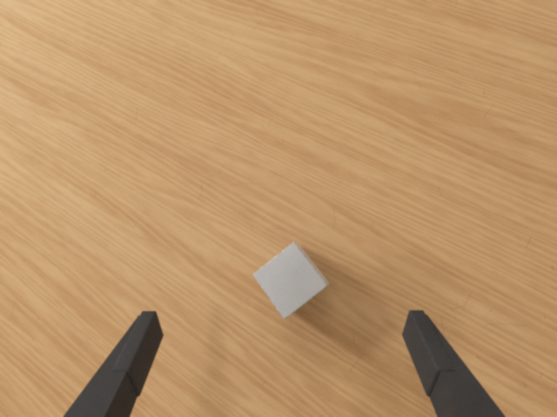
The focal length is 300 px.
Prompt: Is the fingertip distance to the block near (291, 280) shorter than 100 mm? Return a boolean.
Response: True

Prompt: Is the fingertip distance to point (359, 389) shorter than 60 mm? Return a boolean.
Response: False

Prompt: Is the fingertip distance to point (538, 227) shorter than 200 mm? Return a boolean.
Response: True

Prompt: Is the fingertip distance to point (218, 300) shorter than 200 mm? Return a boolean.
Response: True

